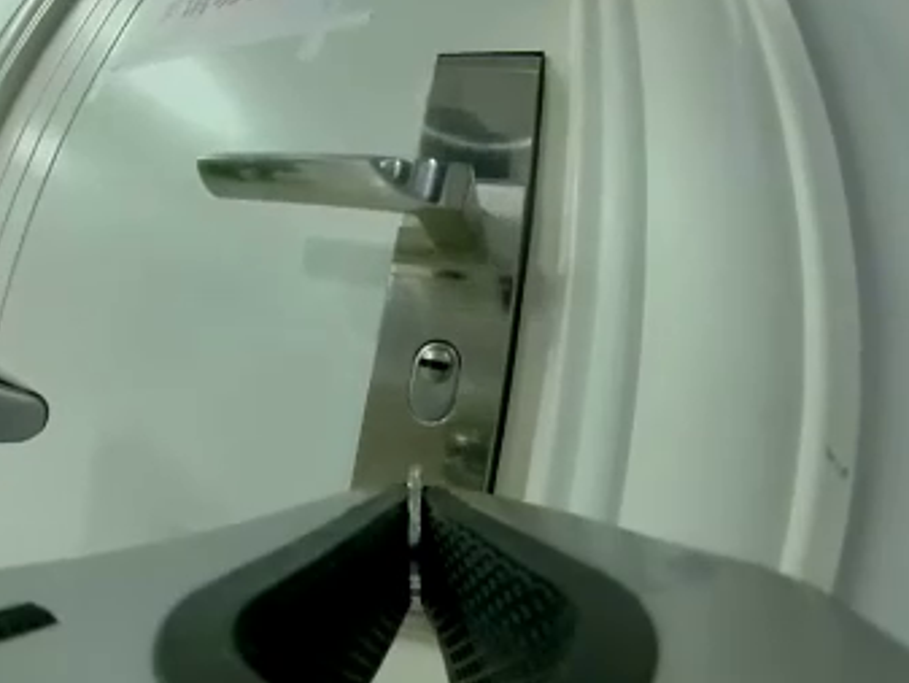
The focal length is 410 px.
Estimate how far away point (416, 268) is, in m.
0.210
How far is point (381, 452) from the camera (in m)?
0.193
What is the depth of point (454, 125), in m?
0.232
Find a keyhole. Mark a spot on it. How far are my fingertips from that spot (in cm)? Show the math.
Where the fingertips would meet: at (393, 490), depth ≈ 10.7 cm
Keyhole: at (432, 379), depth ≈ 19.5 cm
Forward = object depth - fingertip depth = 19.5 - 10.7 = 8.8 cm
Right of the fingertips ≈ 1.4 cm
Down from the fingertips ≈ -1.4 cm
Distance = sqrt(forward^2 + right^2 + down^2) = sqrt(8.8^2 + 1.4^2 + (-1.4)^2) = 9.0 cm
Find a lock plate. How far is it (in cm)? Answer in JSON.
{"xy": [462, 241], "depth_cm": 19.7}
